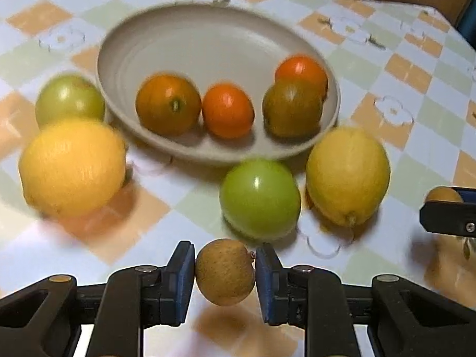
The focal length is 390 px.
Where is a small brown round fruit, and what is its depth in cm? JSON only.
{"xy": [225, 272], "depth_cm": 13.9}
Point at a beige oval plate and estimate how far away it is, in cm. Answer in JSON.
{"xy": [179, 41], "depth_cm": 34.5}
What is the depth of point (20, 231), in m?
0.21
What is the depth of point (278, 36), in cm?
36.3
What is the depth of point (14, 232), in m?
0.21
